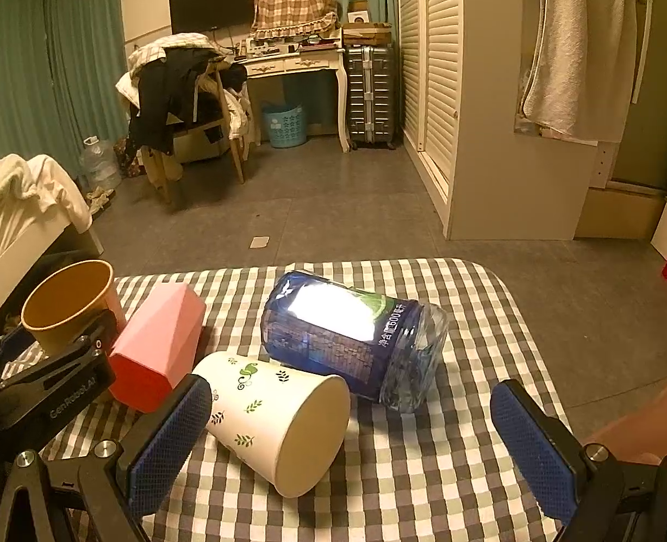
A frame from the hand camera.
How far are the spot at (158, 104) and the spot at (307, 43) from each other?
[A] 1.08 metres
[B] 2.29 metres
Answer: [A] 1.08 metres
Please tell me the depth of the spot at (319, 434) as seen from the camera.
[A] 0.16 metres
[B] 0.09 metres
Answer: [A] 0.16 metres
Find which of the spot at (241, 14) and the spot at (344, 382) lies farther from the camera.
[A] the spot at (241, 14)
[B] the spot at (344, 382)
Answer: [A] the spot at (241, 14)
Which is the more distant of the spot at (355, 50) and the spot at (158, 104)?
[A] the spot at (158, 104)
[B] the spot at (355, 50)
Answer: [B] the spot at (355, 50)
